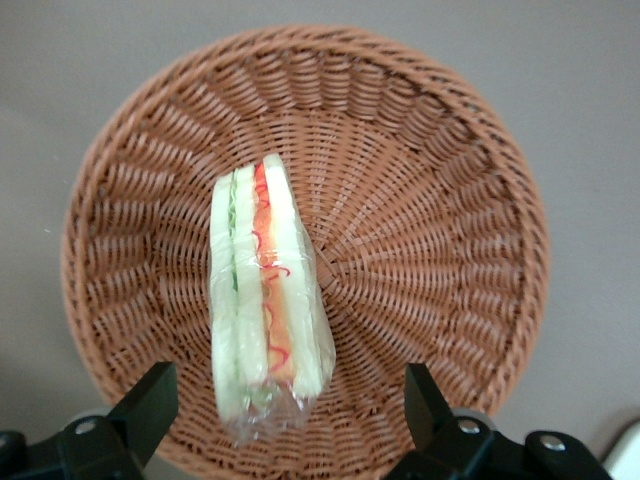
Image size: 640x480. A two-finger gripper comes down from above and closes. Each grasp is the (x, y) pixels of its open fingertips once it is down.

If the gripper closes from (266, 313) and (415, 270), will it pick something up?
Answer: No

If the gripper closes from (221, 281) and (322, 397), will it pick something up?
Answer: No

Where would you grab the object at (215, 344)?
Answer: [[188, 339], [340, 306]]

